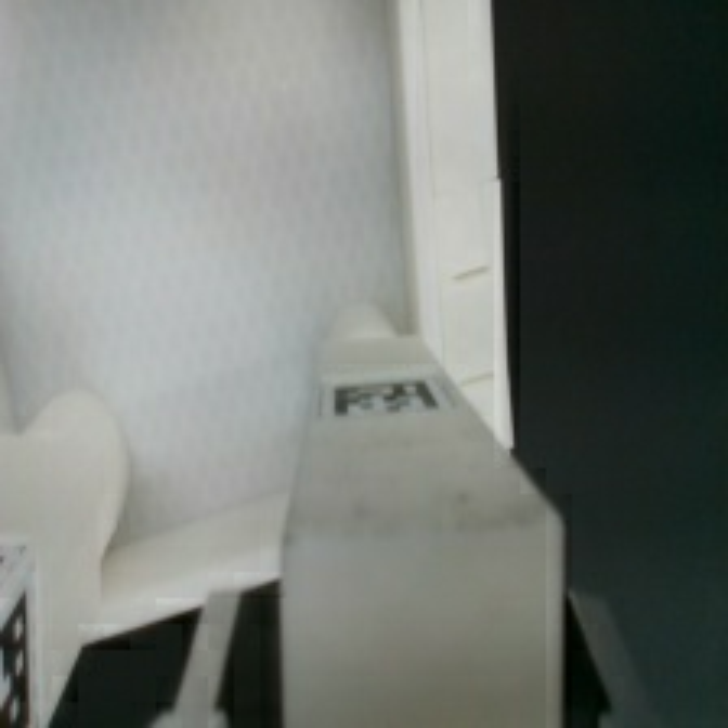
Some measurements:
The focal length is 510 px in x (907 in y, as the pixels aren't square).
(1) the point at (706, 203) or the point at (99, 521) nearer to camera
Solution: The point at (99, 521).
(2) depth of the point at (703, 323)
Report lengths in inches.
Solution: 8.1 inches.
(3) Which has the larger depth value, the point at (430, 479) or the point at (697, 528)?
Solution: The point at (697, 528).
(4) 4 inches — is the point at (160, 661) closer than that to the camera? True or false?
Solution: False.
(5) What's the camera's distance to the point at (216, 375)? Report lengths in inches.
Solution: 7.3 inches.
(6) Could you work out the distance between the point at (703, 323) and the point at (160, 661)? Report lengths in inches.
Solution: 8.9 inches.
